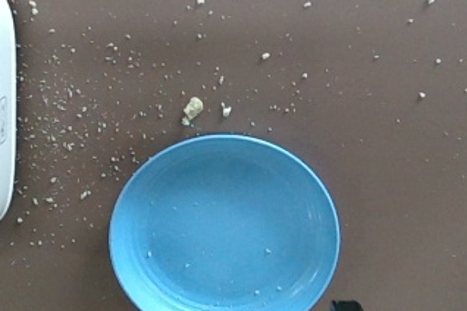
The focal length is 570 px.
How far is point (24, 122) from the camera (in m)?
0.490
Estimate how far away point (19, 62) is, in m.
0.477
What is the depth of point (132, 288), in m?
0.503
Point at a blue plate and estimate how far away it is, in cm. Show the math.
Pixel: (225, 236)
Endpoints: (109, 239), (339, 239)
Size in pixels = 339 - 109 = 230 px
Physical size ≈ 19.8 cm
Depth = focal length · physical size / size in pixels = 570 · 19.8 / 230 = 49.1 cm
